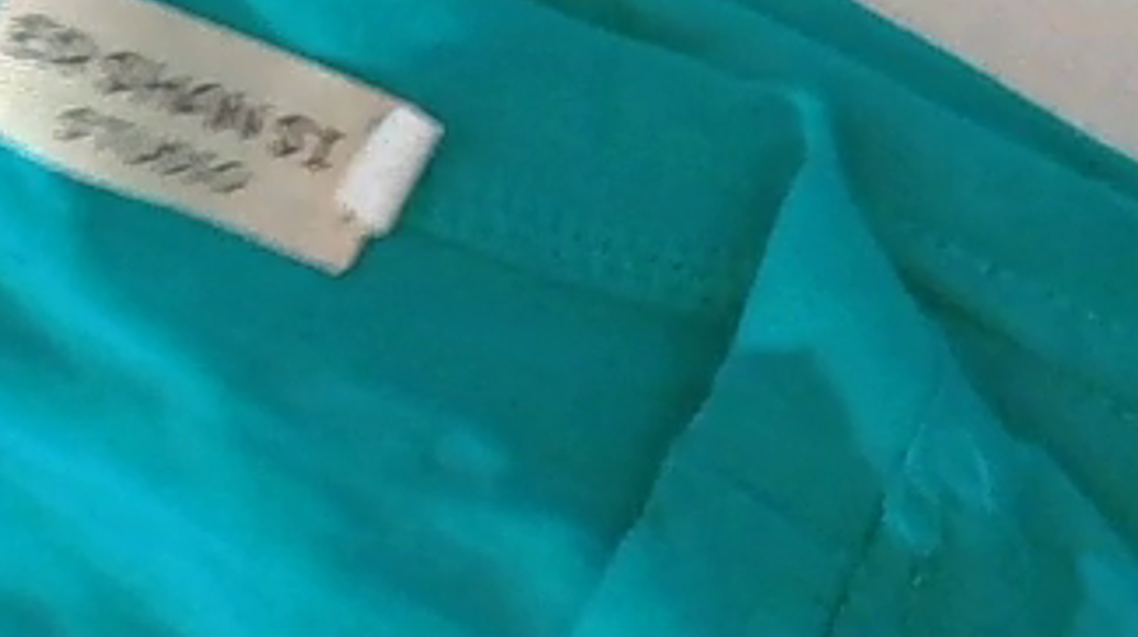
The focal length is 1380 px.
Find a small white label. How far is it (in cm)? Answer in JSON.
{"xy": [183, 106], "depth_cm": 11.8}
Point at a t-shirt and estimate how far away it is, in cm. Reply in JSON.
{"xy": [61, 474], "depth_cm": 13.2}
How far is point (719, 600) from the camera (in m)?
0.123
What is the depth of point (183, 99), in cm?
11.8
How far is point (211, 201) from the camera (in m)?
0.121
